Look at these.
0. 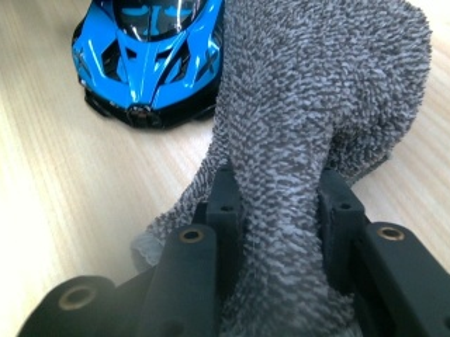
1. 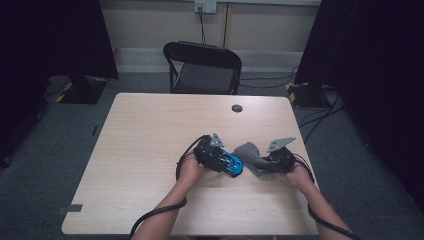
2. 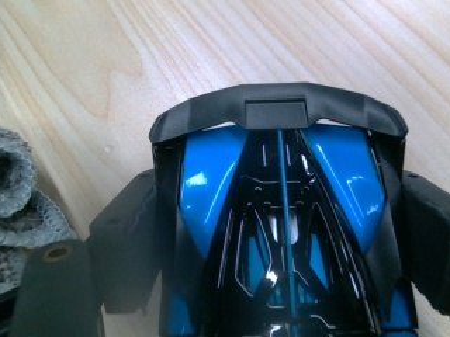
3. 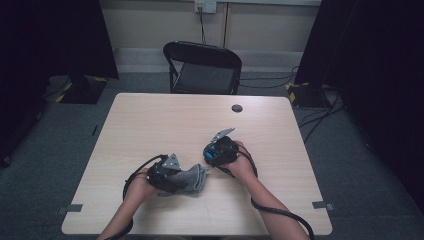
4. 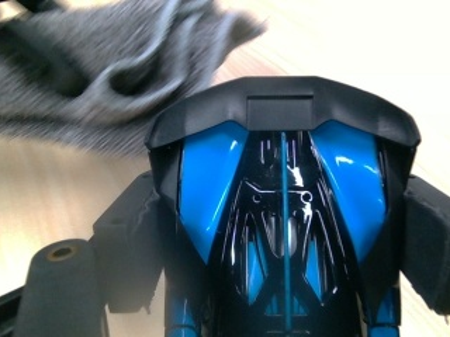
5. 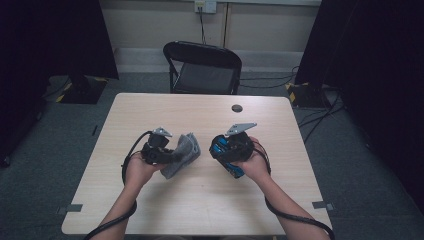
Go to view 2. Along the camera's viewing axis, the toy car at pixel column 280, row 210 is 7.1 centimeters out.
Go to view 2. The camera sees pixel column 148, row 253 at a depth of 7.4 centimeters.
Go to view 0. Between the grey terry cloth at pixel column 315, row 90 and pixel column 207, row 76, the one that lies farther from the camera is pixel column 207, row 76.
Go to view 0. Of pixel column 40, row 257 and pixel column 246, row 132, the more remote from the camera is pixel column 40, row 257.
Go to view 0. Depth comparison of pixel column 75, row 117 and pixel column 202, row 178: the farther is pixel column 75, row 117.
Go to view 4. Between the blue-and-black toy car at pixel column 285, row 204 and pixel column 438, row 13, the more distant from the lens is pixel column 438, row 13.
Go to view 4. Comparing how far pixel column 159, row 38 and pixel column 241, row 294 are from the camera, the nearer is pixel column 241, row 294.
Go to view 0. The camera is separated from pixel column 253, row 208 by 7.8 centimeters.
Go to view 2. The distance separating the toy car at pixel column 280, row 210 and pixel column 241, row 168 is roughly 1.4 centimeters.
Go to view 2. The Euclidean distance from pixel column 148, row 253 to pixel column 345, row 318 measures 4.7 centimeters.
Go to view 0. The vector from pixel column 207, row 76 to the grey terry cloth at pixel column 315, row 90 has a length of 6.0 centimeters.
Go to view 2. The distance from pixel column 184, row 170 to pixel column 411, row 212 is 5.7 centimeters.
